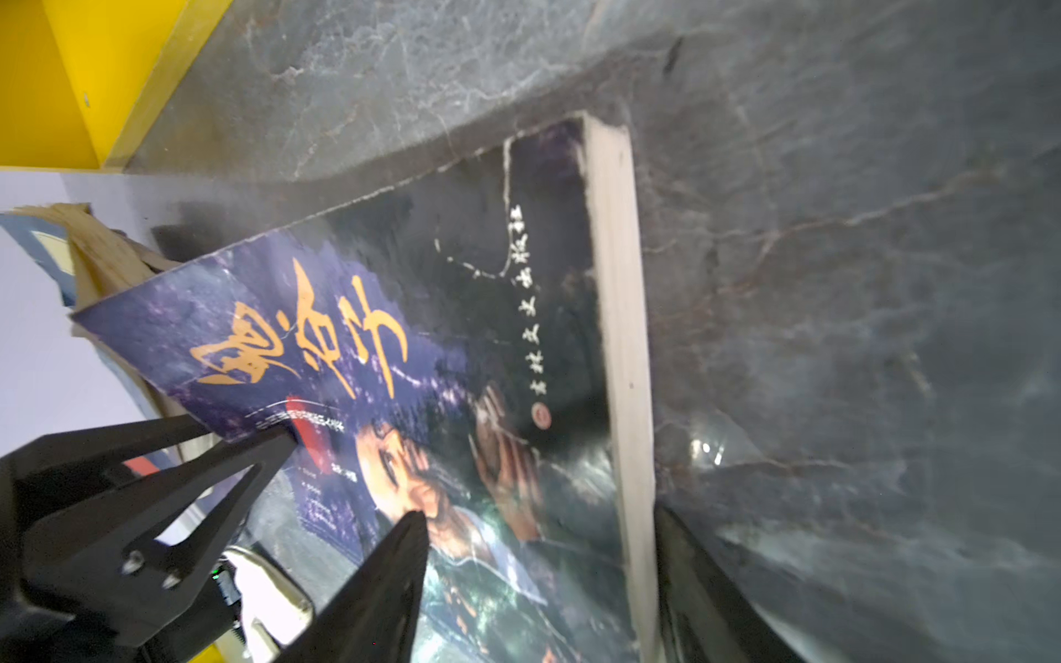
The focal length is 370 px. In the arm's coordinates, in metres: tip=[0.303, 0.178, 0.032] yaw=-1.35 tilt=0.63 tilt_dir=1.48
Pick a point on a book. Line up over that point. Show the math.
Book: pixel (425, 325)
Spot straight below the gripper: (537, 524)
Gap right in the image ≈ -0.035 m
Gap up in the image ≈ 0.045 m
Image right, in the arm's axes = (cos(yaw), sin(yaw)) = (cos(-1.35), sin(-1.35)) = (0.219, -0.976)
Image up, in the arm's axes = (-sin(yaw), cos(yaw)) = (0.976, 0.219)
Move = gap right * image right + gap up * image up = -0.035 * (0.219, -0.976) + 0.045 * (0.976, 0.219) = (0.036, 0.044) m
Target = tip + move = (0.303, 0.178) + (0.036, 0.044) = (0.339, 0.222) m
Length of the move = sqrt(0.036^2 + 0.044^2) = 0.057 m
Lined up to begin with (within 0.02 m)? 0.057 >= 0.02, so no
